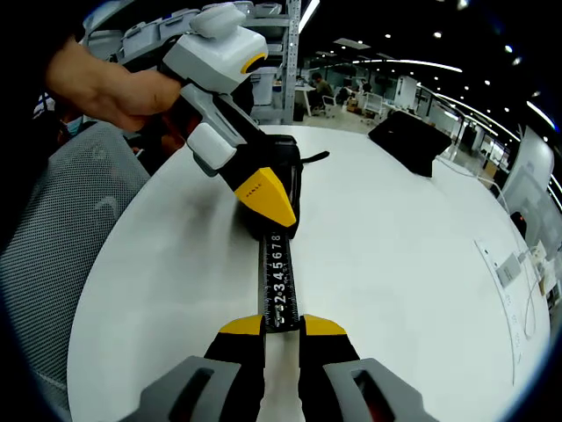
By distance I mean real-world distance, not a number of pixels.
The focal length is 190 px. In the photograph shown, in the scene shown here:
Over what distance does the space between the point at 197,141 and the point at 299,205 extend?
0.099 m

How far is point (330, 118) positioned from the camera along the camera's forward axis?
3.557m

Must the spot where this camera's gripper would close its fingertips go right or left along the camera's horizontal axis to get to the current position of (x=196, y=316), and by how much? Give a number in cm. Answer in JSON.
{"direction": "left", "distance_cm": 7.4}

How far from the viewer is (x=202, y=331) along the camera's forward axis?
11.6 cm

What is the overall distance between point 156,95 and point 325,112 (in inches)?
176.95

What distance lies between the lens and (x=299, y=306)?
0.454 feet

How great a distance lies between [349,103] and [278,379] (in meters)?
5.452

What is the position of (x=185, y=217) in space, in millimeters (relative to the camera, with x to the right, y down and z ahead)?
(-118, -8, 202)

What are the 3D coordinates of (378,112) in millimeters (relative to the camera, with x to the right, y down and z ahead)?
(2333, -2770, 3531)

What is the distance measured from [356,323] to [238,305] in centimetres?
9.6

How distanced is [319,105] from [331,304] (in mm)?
4475

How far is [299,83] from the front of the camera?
3.260 meters

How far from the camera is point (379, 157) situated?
1.227ft

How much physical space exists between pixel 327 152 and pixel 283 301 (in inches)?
12.05

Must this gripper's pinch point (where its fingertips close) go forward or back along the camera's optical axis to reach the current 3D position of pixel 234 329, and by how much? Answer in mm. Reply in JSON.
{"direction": "back", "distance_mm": 44}

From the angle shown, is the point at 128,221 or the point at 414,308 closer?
the point at 414,308

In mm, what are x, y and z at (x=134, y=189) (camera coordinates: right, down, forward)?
(-268, -63, 252)

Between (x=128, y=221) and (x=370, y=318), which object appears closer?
(x=370, y=318)

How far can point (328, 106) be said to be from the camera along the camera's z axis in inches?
142.70

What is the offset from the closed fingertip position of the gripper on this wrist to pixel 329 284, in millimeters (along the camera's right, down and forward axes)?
(37, -9, 28)

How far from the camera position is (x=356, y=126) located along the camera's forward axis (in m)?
3.273

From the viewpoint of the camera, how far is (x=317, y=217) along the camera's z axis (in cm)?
21.3

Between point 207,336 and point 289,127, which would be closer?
point 207,336

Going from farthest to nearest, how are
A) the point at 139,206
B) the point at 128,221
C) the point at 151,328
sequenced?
the point at 139,206
the point at 128,221
the point at 151,328

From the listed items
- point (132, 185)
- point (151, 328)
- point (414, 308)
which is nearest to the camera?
point (151, 328)

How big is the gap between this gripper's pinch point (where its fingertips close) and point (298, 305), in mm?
16

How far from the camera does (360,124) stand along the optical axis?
3412mm
